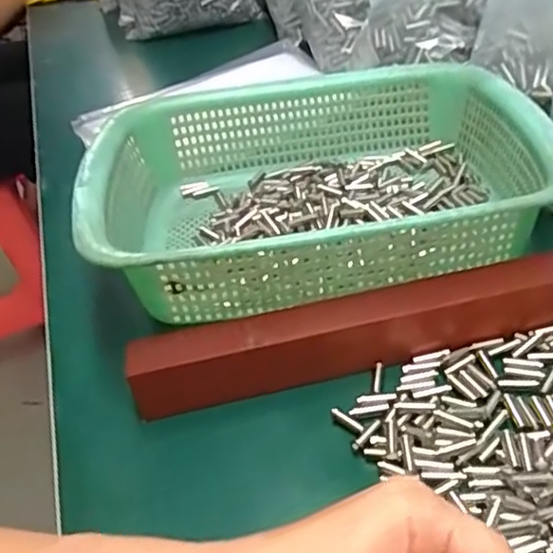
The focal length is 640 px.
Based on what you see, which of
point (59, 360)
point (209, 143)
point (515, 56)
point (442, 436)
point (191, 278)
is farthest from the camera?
point (209, 143)

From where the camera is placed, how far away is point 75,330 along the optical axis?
17.57 inches

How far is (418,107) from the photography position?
517mm

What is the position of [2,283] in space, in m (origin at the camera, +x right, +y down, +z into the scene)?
(-0.736, 0.015, 1.817)

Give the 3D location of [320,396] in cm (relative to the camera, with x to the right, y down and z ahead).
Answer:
(2.5, 6.6, 35.8)

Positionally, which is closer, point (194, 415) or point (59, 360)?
point (194, 415)

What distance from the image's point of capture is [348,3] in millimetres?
650

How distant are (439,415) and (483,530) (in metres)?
0.109

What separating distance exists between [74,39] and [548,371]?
32.85 inches

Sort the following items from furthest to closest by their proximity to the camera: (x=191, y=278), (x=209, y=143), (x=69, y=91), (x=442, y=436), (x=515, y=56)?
(x=69, y=91) > (x=209, y=143) > (x=515, y=56) > (x=191, y=278) > (x=442, y=436)

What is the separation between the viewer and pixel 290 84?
1.675ft

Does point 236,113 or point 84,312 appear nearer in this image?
point 84,312

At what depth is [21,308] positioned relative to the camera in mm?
1454

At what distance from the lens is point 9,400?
4.962 feet

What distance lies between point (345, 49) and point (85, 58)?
412mm

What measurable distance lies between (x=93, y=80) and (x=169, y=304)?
0.596m

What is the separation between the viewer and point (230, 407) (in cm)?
36.7

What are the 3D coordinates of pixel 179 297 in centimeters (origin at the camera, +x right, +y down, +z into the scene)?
(-5.5, 1.2, 37.8)

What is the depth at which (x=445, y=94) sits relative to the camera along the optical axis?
1.672 ft

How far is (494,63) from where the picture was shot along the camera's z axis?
0.485m

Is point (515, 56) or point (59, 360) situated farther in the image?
point (515, 56)

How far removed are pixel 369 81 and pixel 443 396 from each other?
28.2 cm
